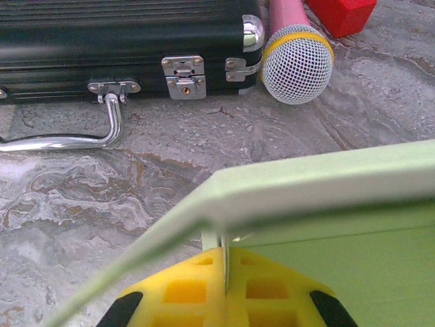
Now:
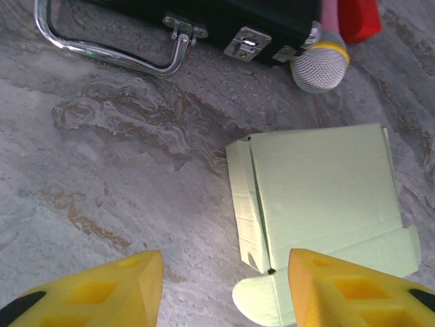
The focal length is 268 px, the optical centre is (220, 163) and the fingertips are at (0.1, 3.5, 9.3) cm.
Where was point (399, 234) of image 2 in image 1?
out of view
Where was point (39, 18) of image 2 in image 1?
out of view
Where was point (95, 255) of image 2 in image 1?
out of view
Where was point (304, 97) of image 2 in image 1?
[301, 113]
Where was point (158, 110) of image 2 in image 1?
[109, 183]
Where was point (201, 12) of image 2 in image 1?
[123, 64]
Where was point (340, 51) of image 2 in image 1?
[306, 37]
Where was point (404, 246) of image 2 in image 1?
out of view
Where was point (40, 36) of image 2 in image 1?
out of view
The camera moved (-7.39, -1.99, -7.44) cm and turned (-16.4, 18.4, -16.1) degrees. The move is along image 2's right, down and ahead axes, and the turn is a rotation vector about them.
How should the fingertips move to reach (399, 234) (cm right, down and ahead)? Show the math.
Same point in image 1: out of view, so can't triangulate
Estimated depth ≈ 24.1 cm
Right of the camera ≈ 16.3 cm
Down from the camera ≈ 6.5 cm
Offset = (right, down, depth) - fingertips = (16.3, 6.5, 24.1) - (0.1, 3.5, 9.3) = (16.2, 3.0, 14.8) cm
Between the fingers? no
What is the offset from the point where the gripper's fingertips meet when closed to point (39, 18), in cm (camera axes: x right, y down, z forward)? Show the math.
Same point in image 1: out of view, so can't triangulate
Estimated depth ≈ 17.8 cm
Right of the camera ≈ -12.2 cm
Down from the camera ≈ -9.8 cm
Offset = (right, down, depth) - fingertips = (-12.2, -9.8, 17.8) - (0.1, 3.5, 9.3) = (-12.3, -13.3, 8.5) cm
Between the fingers? no
